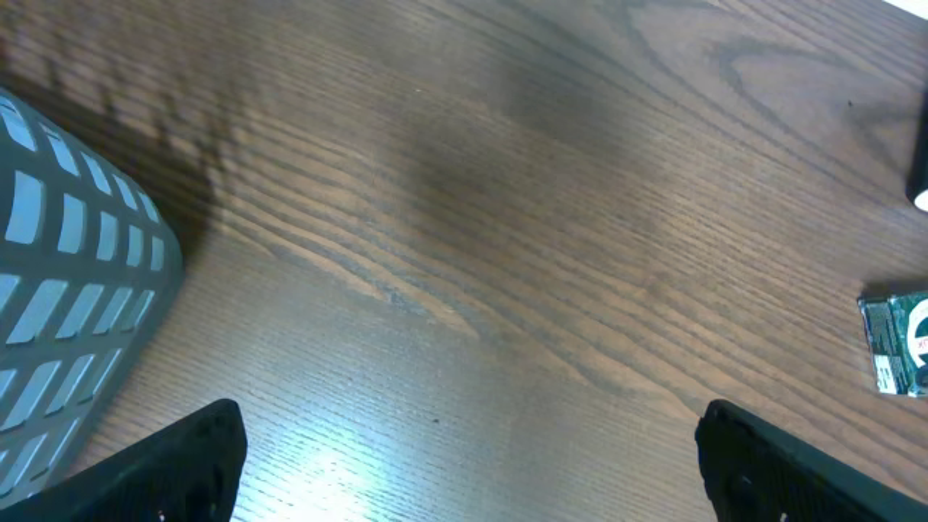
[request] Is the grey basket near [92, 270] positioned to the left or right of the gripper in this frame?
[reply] Left.
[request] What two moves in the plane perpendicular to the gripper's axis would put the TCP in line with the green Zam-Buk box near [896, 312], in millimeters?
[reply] Right 275 millimeters / down 88 millimeters.
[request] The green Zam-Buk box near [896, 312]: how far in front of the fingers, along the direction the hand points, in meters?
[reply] 0.183 meters.
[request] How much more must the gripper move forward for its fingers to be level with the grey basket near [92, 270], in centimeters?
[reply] 9.3 centimeters.
